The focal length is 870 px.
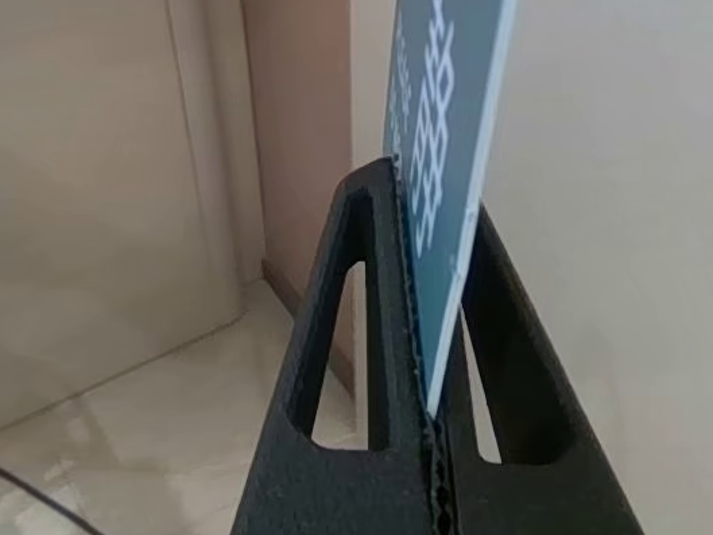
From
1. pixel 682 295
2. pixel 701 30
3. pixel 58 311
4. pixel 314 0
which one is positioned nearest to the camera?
pixel 701 30

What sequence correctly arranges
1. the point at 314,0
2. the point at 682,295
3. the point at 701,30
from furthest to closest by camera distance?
1. the point at 314,0
2. the point at 682,295
3. the point at 701,30

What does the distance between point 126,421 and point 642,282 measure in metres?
0.700

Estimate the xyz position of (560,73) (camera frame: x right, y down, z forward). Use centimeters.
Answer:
(11.1, -10.7, 47.6)

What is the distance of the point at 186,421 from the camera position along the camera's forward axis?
3.338 feet

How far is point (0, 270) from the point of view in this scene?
2.852ft

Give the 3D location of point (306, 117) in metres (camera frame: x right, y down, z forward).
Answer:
(-0.051, -0.150, 0.859)

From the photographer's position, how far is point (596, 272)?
529 mm

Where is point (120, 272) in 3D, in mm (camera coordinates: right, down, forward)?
(-266, 6, 963)

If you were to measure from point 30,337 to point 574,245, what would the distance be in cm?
64.3

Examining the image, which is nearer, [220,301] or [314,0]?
[314,0]

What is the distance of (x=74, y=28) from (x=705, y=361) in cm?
60.7

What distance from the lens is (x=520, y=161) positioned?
1.785ft

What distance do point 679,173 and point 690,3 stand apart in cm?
8.9

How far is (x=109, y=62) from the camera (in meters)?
0.815

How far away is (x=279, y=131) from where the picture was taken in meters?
0.939

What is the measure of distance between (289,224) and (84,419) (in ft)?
1.100

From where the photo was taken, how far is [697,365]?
0.489 m

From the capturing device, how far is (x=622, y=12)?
417 mm

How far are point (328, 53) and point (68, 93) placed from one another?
0.837 ft

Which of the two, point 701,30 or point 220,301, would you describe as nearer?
point 701,30

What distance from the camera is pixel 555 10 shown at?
1.500ft

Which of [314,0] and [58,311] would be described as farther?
[58,311]
